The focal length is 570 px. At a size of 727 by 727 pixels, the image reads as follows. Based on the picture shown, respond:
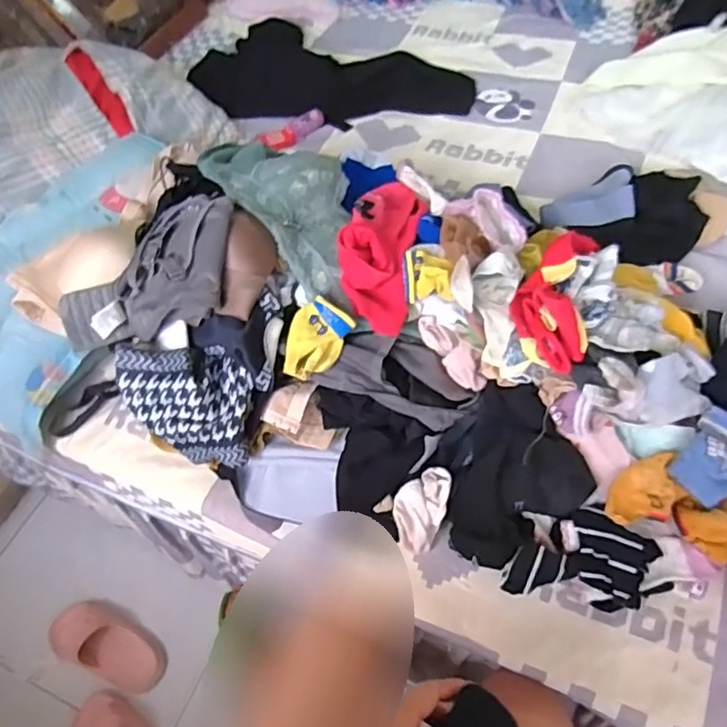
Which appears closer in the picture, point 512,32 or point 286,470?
point 286,470

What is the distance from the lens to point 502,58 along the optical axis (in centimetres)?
121.0

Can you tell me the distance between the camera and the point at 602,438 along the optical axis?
603 mm

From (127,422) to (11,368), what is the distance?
0.508ft

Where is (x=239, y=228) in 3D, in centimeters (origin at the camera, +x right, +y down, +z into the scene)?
(-14.1, -15.2, 64.5)

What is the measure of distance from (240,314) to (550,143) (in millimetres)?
715

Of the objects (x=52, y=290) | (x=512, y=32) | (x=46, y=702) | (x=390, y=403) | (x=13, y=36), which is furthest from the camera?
(x=512, y=32)

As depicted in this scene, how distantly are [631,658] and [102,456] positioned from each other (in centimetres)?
66.9

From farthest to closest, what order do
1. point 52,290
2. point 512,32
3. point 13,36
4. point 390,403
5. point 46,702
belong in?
point 512,32, point 13,36, point 46,702, point 52,290, point 390,403

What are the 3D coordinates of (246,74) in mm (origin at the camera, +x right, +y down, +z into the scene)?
(-246, -606, 1200)

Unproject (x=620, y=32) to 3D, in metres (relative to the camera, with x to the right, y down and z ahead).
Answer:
(0.559, -0.719, 1.241)

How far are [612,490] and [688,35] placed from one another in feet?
3.252

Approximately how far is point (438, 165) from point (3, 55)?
2.538 feet

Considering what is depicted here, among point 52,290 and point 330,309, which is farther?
point 52,290

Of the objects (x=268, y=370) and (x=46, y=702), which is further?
(x=46, y=702)

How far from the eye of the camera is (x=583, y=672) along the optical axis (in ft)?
1.854

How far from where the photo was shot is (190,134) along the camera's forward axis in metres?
1.051

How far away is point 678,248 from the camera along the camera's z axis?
83.5cm

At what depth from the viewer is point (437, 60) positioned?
1.226 metres

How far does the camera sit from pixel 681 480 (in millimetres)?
573

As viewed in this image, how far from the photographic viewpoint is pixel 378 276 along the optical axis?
0.639 meters

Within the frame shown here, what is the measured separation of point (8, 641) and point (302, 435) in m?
0.796

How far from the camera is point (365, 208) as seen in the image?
71.6cm
